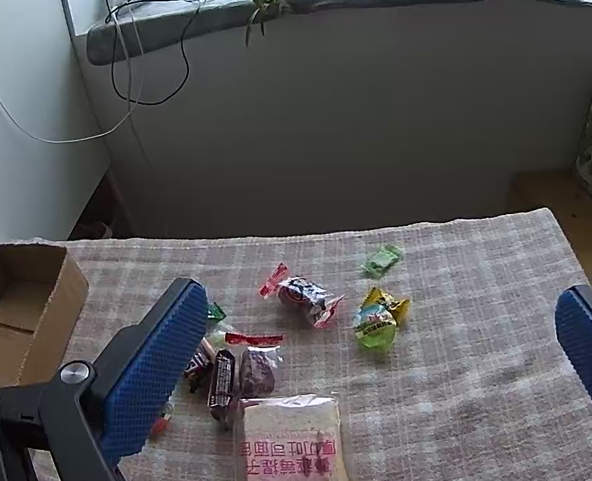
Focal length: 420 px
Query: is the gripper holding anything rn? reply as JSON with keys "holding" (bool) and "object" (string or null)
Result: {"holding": false, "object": null}
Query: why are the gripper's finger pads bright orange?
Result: The finger pads are blue, not orange.
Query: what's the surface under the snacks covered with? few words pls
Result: A checked cloth
Query: How far is the point at (40, 363) from where the picture was taken?
Result: 37.0cm
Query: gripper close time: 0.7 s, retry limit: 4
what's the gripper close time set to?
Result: The gripper close time is set to 0.7 s.
